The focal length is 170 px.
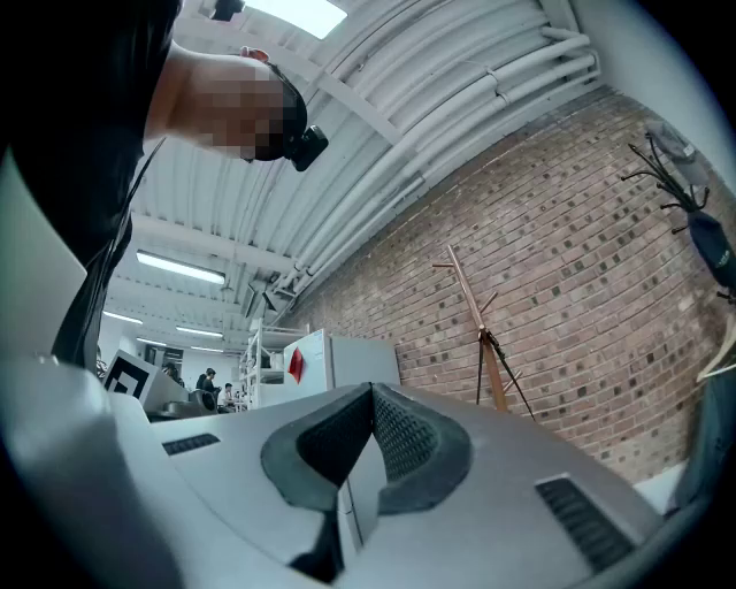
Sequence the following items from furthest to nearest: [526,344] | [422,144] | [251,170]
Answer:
1. [251,170]
2. [422,144]
3. [526,344]

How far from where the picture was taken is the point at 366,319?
146.3cm

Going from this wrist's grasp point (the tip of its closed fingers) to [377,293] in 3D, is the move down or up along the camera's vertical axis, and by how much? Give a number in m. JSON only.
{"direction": "up", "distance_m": 0.072}

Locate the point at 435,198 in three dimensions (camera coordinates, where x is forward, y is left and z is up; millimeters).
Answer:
(1190, -503, 756)

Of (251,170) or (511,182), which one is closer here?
(511,182)

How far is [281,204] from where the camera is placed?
1.572 metres

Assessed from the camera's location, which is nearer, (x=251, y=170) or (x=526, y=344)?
(x=526, y=344)

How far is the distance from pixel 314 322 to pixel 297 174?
168.8cm

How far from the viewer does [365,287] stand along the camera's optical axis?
156.6 cm

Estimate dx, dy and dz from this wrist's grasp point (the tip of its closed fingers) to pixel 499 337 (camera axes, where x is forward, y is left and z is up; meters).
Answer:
(0.613, -0.638, -0.149)

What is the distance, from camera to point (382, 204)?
4.346 ft

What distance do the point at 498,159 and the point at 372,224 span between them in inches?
43.46

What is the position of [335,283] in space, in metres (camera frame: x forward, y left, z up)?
(1.985, 0.405, 0.147)

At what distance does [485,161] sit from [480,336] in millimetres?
1253

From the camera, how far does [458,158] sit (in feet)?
3.348

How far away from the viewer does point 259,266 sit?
2.122 meters

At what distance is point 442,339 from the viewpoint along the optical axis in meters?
0.944

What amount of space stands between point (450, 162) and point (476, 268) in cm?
88.0

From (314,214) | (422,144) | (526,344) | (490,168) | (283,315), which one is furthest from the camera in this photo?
(283,315)

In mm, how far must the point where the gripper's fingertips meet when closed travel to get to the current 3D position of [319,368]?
691

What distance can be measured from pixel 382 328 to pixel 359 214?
0.953 m

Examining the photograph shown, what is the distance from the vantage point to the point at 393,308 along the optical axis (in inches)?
49.77

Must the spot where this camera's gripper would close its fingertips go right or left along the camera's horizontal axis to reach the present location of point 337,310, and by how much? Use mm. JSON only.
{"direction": "left", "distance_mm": 341}

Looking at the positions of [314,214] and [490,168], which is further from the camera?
[314,214]

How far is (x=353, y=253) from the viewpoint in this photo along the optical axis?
1843 mm

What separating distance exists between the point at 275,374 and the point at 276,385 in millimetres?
247

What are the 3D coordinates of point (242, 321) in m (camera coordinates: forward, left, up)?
(3.653, 3.123, -0.617)
